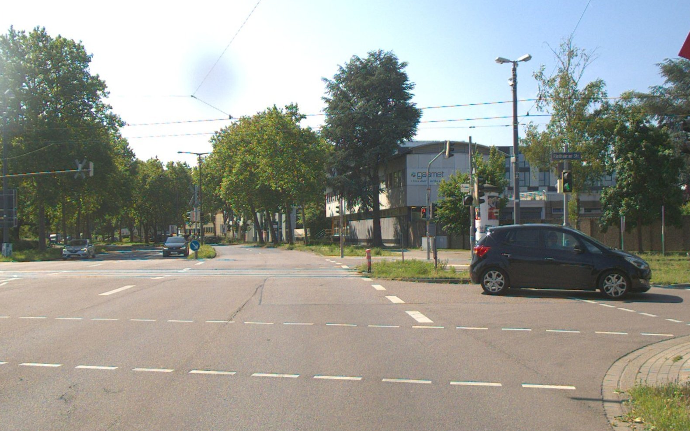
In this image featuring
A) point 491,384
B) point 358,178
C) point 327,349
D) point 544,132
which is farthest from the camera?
point 358,178

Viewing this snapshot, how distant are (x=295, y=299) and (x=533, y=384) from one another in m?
9.17

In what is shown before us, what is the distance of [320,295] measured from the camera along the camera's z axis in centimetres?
1647

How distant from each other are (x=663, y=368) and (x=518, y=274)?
845cm

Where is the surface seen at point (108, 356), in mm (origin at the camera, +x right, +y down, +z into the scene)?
(-2900, 1647, 8602)

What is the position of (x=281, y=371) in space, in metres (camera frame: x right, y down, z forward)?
(-0.69, 1.60, 7.57)

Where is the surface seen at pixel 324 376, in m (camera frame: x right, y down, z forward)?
(-0.21, 1.63, 7.46)

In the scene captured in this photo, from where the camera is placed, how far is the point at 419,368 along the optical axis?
307 inches

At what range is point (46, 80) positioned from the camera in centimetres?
5833

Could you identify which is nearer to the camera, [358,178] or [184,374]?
[184,374]

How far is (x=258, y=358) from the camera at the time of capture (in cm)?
831

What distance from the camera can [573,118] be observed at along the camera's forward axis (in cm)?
4816

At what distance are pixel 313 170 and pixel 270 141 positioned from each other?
15.3 feet

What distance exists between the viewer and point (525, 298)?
15.4 meters

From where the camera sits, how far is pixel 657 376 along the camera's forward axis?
7.44m

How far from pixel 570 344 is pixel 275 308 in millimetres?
6156

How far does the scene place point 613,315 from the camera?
12.7 meters

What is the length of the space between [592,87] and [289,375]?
4439 cm

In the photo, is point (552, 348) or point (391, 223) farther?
point (391, 223)

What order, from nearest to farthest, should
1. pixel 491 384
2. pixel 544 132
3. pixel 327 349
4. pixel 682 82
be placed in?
pixel 491 384, pixel 327 349, pixel 544 132, pixel 682 82

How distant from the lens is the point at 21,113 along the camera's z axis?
58864 millimetres

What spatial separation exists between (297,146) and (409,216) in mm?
13459

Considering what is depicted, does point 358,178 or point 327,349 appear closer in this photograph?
point 327,349
